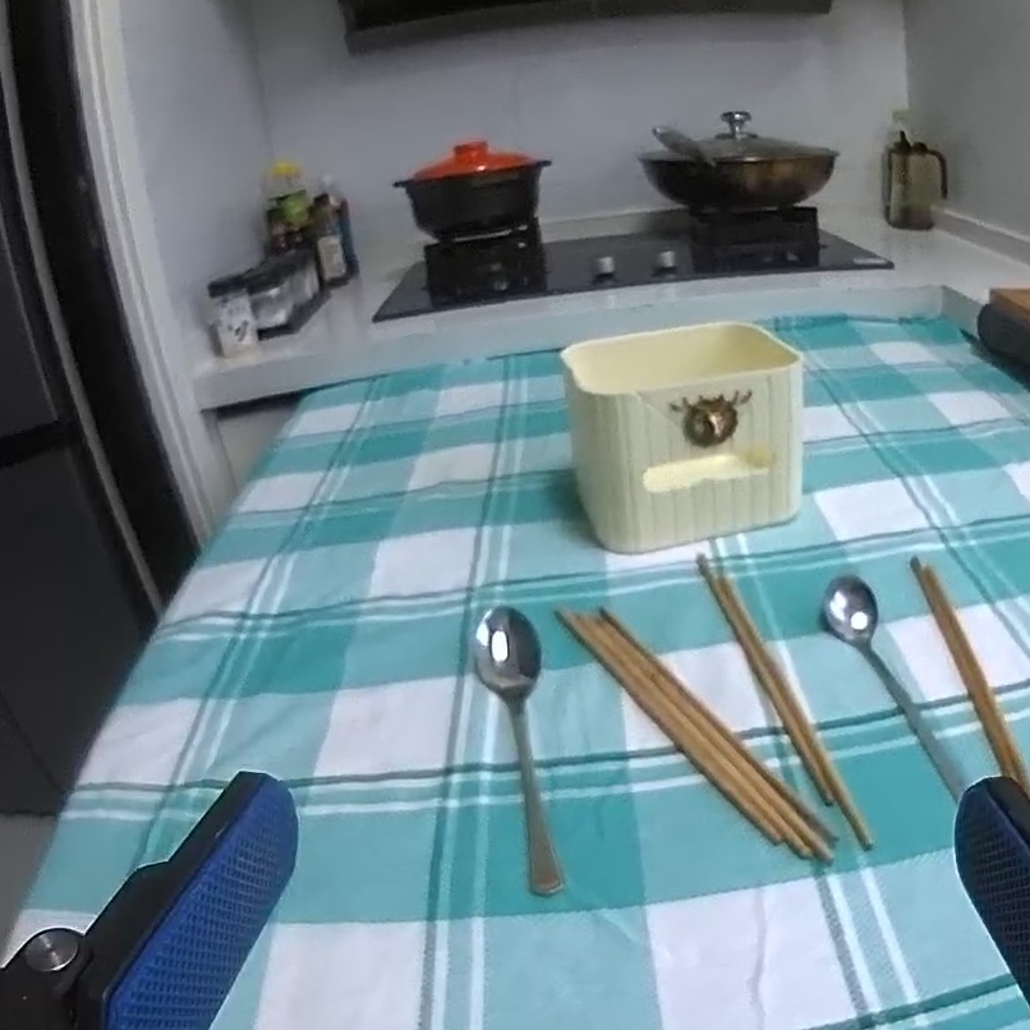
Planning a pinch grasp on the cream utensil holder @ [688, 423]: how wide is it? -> Approximately 16.2 centimetres
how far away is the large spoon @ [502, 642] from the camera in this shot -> Approximately 45.8 centimetres
